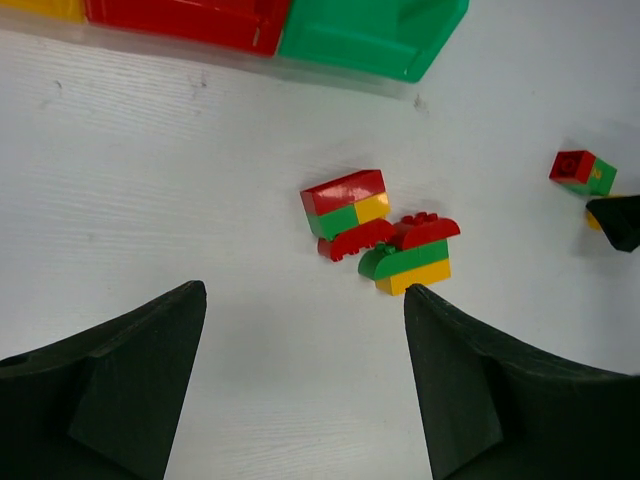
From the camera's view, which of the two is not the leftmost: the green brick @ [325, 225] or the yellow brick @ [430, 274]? The yellow brick
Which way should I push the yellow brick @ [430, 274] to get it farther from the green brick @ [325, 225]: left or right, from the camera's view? Right
